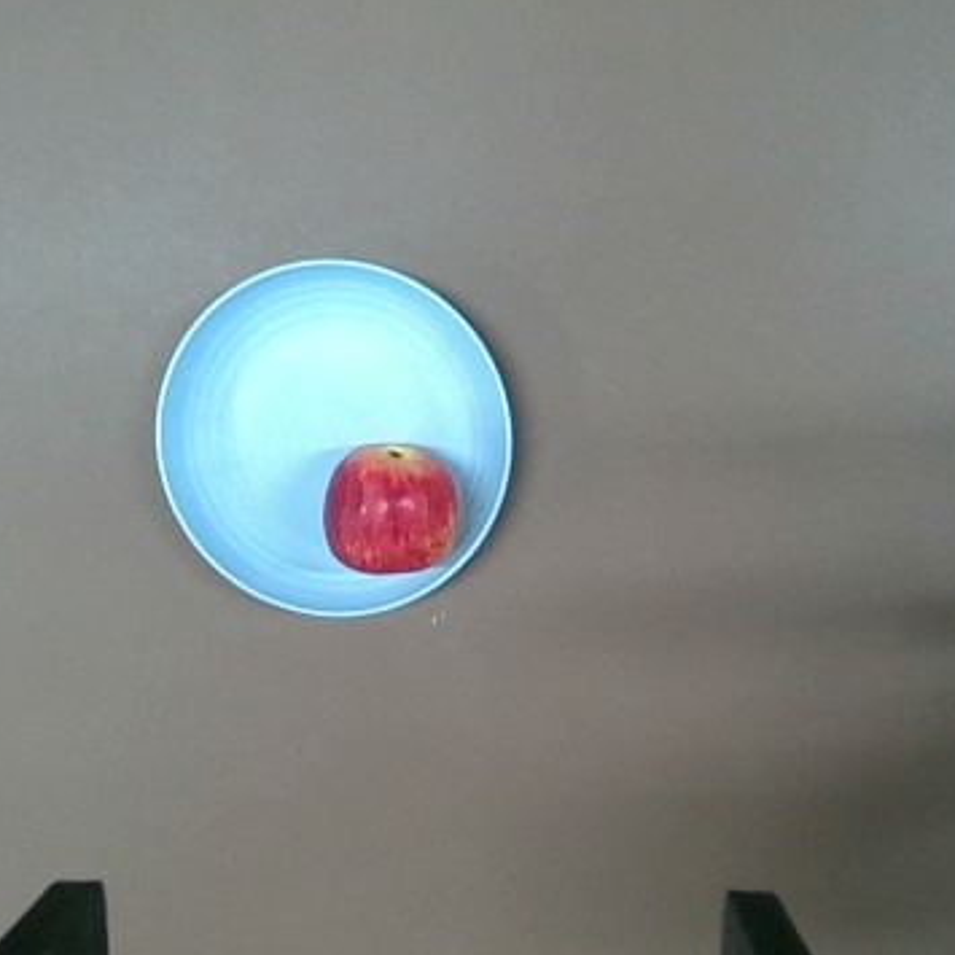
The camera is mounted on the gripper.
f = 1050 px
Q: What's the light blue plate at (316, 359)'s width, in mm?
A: About 199 millimetres.
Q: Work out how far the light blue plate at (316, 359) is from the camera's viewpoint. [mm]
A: About 589 millimetres.
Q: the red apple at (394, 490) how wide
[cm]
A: About 7.0 centimetres.
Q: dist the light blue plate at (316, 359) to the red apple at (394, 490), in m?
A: About 0.101 metres.
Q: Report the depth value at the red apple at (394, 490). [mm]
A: About 544 millimetres.
